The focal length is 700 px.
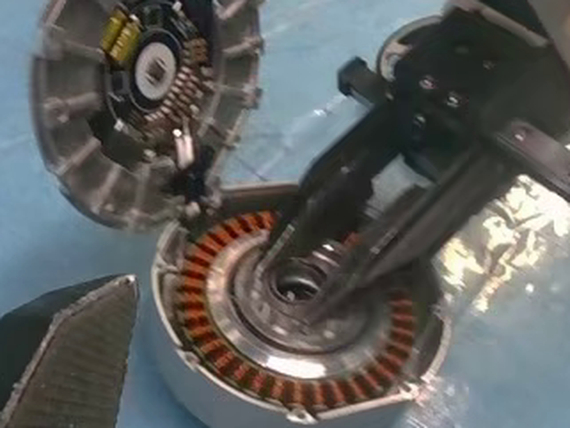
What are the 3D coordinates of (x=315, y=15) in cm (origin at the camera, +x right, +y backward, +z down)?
(1.8, -40.7, -11.4)

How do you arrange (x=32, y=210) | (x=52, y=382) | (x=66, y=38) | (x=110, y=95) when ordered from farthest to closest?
1. (x=32, y=210)
2. (x=110, y=95)
3. (x=66, y=38)
4. (x=52, y=382)

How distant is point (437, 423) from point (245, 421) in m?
0.073

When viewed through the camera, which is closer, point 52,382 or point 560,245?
point 52,382

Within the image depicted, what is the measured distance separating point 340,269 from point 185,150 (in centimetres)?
6.1

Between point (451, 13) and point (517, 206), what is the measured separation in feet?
0.415

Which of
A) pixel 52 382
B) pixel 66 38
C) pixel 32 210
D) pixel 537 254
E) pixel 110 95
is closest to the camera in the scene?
pixel 52 382

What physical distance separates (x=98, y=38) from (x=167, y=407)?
111 mm

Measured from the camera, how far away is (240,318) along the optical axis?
21.3cm

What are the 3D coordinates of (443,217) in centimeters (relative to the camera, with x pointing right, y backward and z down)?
(4.8, -21.0, 0.1)

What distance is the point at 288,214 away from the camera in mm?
232

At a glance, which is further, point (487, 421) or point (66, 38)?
point (487, 421)

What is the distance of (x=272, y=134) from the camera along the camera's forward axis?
12.74 inches

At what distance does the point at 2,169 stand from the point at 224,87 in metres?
0.105

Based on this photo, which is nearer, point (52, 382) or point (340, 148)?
point (52, 382)

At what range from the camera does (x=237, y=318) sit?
21.3 centimetres

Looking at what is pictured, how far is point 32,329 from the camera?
7.5 cm

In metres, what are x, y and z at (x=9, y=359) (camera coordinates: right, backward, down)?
(-0.028, -0.071, 0.015)

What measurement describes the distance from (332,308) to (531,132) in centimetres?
7.8

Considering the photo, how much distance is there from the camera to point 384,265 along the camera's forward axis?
0.707 ft

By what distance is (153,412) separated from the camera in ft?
0.705

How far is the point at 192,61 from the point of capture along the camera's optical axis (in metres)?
0.216

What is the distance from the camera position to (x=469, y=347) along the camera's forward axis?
0.839ft
